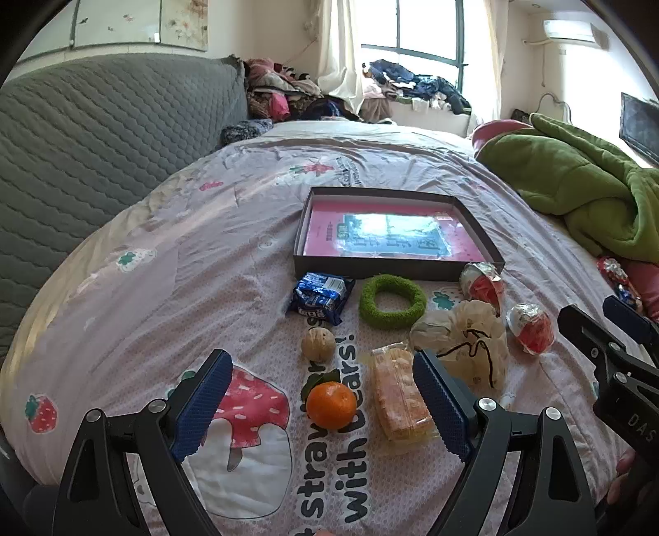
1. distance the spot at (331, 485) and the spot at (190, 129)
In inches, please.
48.4 inches
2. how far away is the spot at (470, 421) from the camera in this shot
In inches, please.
2.4 inches
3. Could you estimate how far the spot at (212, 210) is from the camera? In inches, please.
18.4 inches
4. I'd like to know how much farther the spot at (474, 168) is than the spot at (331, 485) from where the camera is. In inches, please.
20.6 inches
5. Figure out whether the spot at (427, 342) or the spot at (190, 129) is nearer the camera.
The spot at (427, 342)
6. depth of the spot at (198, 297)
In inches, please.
11.2 inches
